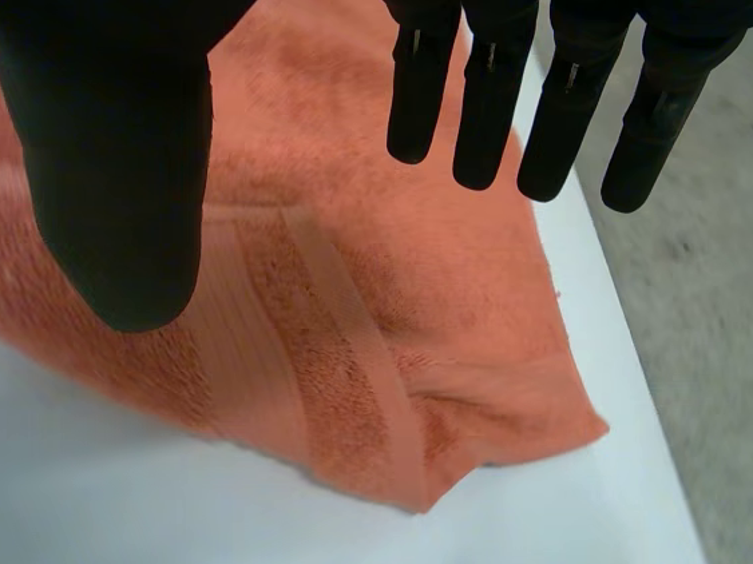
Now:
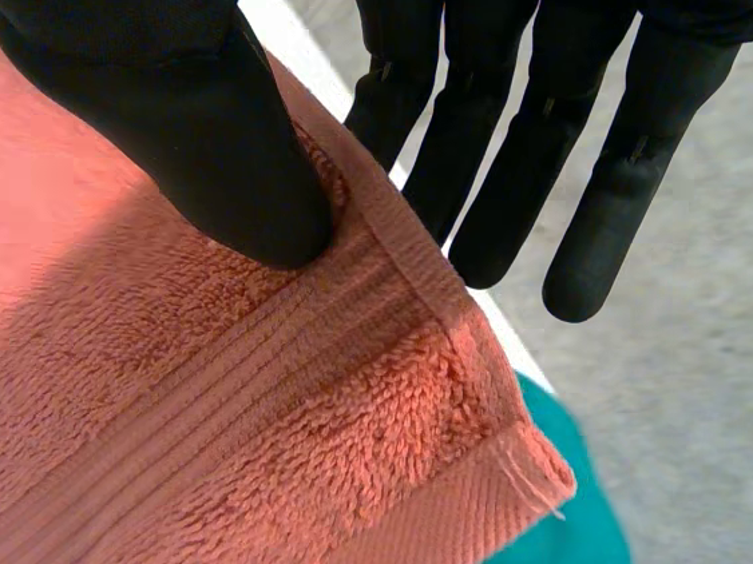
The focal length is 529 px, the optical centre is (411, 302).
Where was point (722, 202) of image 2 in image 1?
out of view
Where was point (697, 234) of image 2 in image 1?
out of view
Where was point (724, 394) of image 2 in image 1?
out of view
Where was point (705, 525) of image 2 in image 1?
out of view
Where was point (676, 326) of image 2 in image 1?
out of view
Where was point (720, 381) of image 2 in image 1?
out of view
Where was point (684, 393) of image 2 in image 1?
out of view
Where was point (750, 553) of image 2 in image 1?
out of view
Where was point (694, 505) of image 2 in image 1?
out of view
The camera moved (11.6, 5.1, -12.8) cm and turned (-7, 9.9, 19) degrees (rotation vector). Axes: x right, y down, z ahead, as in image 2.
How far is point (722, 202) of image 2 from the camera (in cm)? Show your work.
Same point in image 1: out of view, so can't triangulate
Estimated depth ≈ 54.1 cm
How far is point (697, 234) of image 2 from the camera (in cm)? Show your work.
Same point in image 1: out of view, so can't triangulate
Estimated depth ≈ 56.5 cm
